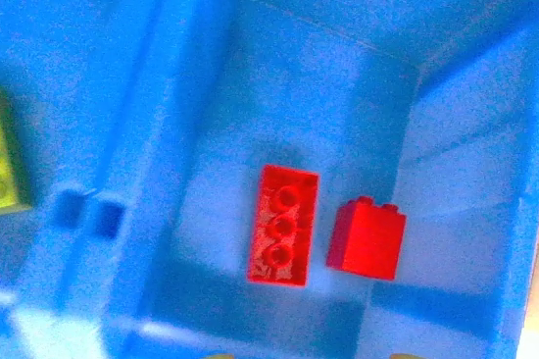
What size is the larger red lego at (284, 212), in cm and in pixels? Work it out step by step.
True span ≈ 6.4 cm
Edges: (276, 282), (290, 169)
Span in the image = √((290 - 276)² + (282 - 169)²) = 114 px
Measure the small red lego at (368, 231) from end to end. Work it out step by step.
True span ≈ 3.9 cm
Edges: (359, 273), (374, 206)
Span in the image = √((374 - 359)² + (273 - 206)²) = 69 px
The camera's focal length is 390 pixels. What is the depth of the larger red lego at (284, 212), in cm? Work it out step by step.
Distance = focal length × true span / span in the image = 390 × 6.4 / 114 = 21.9 cm
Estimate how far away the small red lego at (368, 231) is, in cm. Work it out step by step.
Distance = focal length × true span / span in the image = 390 × 3.9 / 69 = 22.0 cm
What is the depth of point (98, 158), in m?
0.112
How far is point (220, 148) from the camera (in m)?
0.225
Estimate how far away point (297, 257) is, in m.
0.217
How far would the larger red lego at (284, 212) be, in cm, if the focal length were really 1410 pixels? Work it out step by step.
Distance = focal length × true span / span in the image = 1410 × 6.4 / 114 = 79.2 cm
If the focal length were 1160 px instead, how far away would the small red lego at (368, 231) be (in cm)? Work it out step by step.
Distance = focal length × true span / span in the image = 1160 × 3.9 / 69 = 65.6 cm
